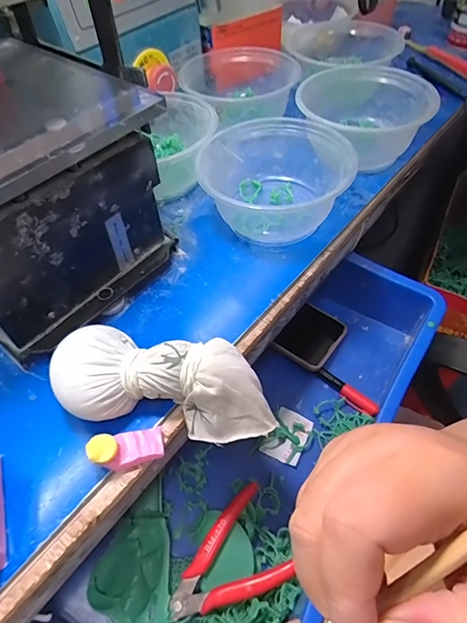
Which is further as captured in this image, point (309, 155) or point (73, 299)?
point (309, 155)

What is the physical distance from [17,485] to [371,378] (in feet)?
1.128

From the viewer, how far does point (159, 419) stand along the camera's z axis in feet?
0.934

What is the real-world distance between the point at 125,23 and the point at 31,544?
0.450m

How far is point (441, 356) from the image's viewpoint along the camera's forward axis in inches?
18.68

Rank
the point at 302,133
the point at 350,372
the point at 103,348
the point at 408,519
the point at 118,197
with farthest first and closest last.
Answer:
the point at 350,372
the point at 302,133
the point at 118,197
the point at 103,348
the point at 408,519

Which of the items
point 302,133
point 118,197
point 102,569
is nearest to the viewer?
point 118,197

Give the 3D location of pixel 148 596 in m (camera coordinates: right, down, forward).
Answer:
(-0.068, 0.227, 0.334)

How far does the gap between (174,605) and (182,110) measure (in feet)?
1.512

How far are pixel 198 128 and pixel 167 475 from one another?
1.153 feet

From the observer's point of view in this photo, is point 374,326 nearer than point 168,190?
No

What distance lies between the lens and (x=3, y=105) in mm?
246

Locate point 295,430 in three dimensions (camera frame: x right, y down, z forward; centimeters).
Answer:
(6.2, 11.9, 41.9)

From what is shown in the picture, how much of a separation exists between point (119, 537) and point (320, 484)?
0.909 feet

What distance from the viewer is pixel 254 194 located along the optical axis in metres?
0.406

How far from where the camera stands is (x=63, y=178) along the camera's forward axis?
0.266 m

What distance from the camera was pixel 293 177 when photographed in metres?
0.421

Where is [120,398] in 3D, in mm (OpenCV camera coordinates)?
(-72, 55, 266)

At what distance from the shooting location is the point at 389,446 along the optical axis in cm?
14.4

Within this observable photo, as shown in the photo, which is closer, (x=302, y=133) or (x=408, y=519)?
(x=408, y=519)

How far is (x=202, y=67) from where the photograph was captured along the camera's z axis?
511 millimetres

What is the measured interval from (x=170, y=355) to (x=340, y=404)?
23.7 centimetres

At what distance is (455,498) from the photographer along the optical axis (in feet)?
0.412
